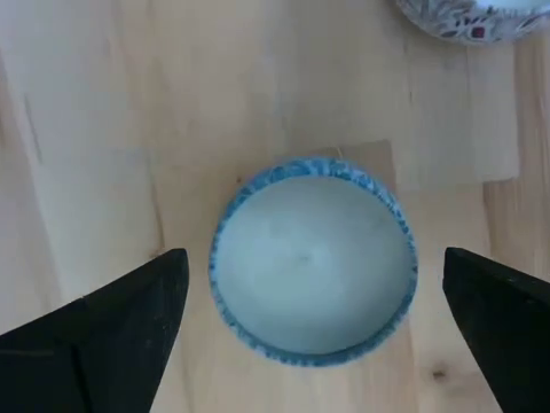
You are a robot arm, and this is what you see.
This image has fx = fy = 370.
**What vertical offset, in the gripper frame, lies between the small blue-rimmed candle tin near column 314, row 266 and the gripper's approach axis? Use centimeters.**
up by 0.1

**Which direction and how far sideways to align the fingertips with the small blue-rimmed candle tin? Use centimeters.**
left by 0.3

